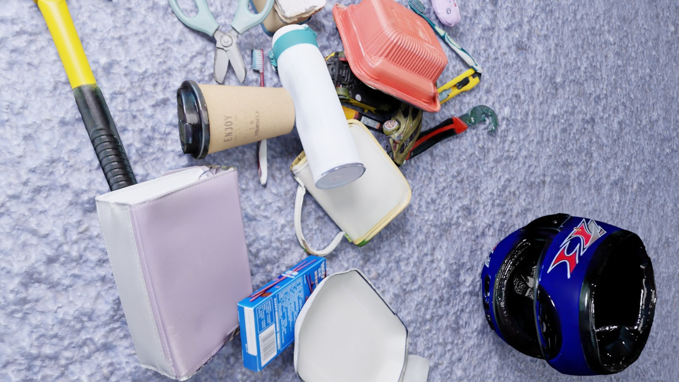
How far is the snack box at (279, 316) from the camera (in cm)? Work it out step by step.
Opposite edges: (241, 343), (326, 268)
True size parallel to the image plane ≈ 14.4 cm
Size in pixels = √((326 - 241)² + (343 - 268)²) = 113 px
Focal length ≈ 490 px
Distance = focal length × true size / size in pixels = 490 × 14.4 / 113 = 62.4 cm
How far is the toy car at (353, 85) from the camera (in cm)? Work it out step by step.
Opposite edges: (326, 56), (392, 113)
True size parallel to the image plane ≈ 13.2 cm
Size in pixels = √((392 - 326)² + (113 - 56)²) = 87 px
Distance = focal length × true size / size in pixels = 490 × 13.2 / 87 = 74.3 cm
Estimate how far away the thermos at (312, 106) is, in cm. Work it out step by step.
Opposite edges: (285, 26), (343, 186)
True size parallel to the image plane ≈ 22.2 cm
Size in pixels = √((343 - 285)² + (186 - 26)²) = 170 px
Distance = focal length × true size / size in pixels = 490 × 22.2 / 170 = 64.0 cm
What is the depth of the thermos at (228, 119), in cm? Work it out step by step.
Opposite edges: (178, 119), (294, 119)
True size parallel to the image plane ≈ 14.3 cm
Size in pixels = 294 - 178 = 116 px
Distance = focal length × true size / size in pixels = 490 × 14.3 / 116 = 60.4 cm
